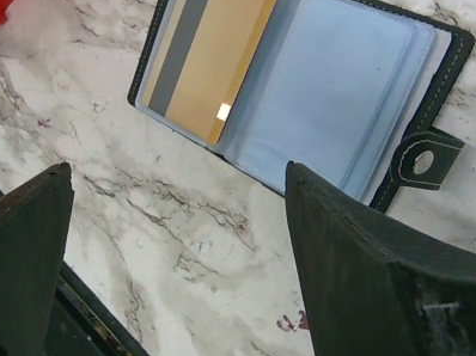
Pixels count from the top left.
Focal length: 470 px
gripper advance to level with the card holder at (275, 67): 8 centimeters
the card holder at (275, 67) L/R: Right
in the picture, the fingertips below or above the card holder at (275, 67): Below
